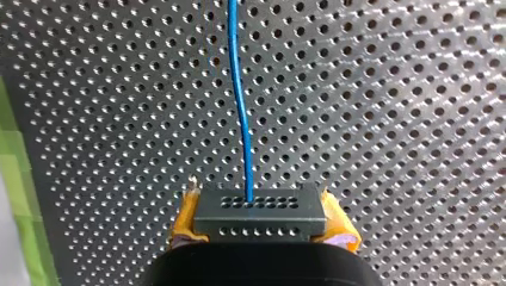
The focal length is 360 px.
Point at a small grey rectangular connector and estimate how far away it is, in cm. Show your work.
Location: (283, 216)
Opposite edges: (196, 213), (323, 212)
Span in pixels = sqrt((323 - 196)**2 + (213 - 212)**2) = 127 px
Real span ~ 4.0 cm
Depth = focal length * real span / span in pixels = 360 * 4.0 / 127 = 11.3 cm
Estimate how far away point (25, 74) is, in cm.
37.5
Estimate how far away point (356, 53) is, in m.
0.316
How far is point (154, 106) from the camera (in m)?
0.363
